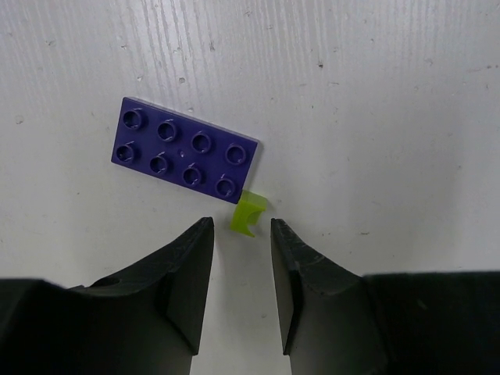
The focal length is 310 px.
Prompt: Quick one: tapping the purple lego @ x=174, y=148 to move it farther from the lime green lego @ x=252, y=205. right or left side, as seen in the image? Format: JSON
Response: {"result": "right"}

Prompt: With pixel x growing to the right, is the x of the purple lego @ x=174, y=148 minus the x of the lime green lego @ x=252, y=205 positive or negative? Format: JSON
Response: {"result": "negative"}

